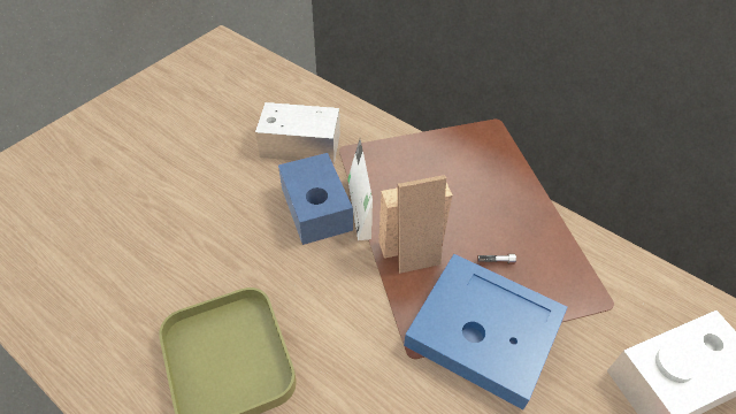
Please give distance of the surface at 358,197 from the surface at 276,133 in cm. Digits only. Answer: 17.5
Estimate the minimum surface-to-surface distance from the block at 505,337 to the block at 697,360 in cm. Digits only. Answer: 7.4
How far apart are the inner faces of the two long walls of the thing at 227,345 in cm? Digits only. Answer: 13.7
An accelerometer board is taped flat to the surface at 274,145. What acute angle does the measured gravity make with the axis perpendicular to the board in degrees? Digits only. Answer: 90
